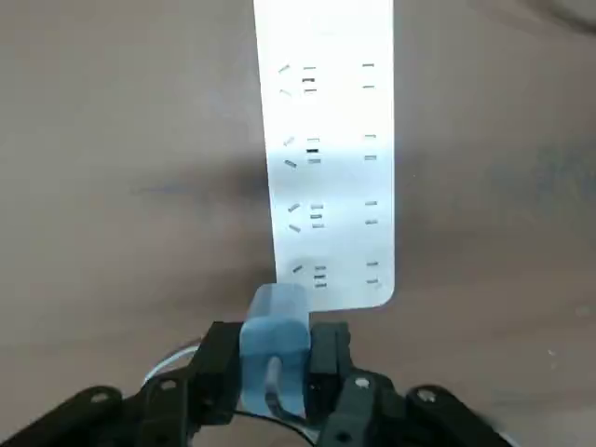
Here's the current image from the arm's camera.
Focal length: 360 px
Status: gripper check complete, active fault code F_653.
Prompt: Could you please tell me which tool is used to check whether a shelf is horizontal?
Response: A spirit level

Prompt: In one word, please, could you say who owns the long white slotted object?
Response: Unknown

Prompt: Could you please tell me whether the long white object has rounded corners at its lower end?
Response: Yes, the lower right corner is visibly rounded.

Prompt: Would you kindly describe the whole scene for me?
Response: A long white object with groups of small dark slots, which looks like a power strip, lies on a brownish surface. At the bottom of the view, black gripper parts with visible screws surround a pale blue piece that reaches the lower end of the white object.

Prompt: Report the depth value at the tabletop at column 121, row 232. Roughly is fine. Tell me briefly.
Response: Depth: 25 cm.

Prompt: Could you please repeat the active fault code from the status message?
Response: Fault code F_653

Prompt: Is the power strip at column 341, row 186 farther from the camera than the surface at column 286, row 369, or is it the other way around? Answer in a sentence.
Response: I'd go with the power strip at column 341, row 186.

